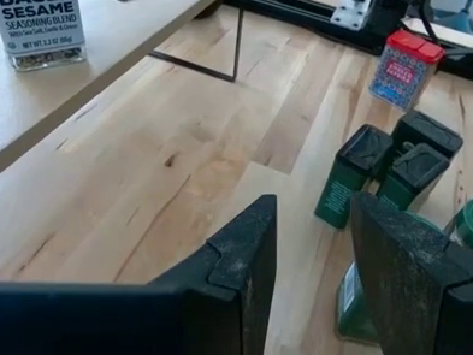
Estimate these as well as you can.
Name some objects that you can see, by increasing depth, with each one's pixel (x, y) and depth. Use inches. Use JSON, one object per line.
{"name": "green-lidded spice jar", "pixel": [353, 321], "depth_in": 10.5}
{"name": "green-lidded spice jar", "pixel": [412, 176], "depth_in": 12.2}
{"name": "green-lidded spice jar", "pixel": [353, 165], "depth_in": 12.3}
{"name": "green-lidded spice jar", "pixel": [415, 128], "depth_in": 14.0}

